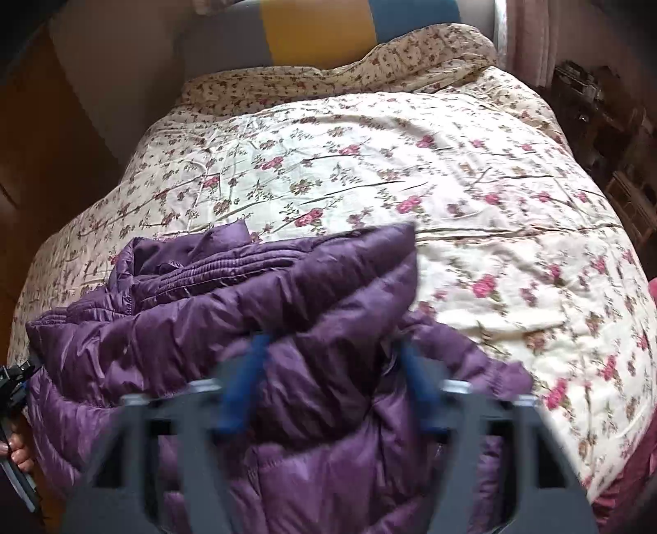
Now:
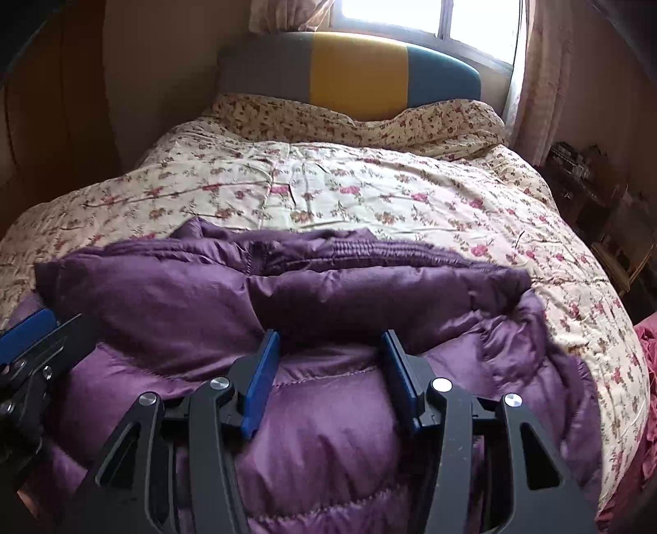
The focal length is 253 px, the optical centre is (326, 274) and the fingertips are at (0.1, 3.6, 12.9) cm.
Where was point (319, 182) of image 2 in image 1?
[246, 162]
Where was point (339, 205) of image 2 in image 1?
[258, 184]
